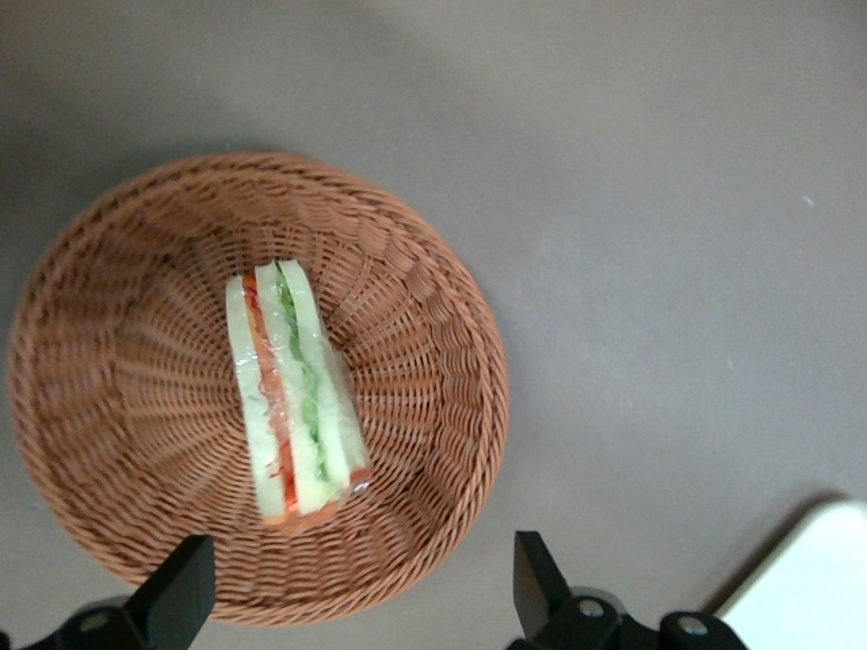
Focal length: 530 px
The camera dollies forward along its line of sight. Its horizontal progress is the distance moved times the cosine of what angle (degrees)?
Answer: 79 degrees
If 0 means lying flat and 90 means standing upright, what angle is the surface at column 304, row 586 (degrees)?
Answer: 56 degrees
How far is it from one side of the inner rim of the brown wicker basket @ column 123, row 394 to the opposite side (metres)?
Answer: 0.271 meters
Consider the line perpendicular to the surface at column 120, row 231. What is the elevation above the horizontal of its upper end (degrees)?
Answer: 24 degrees
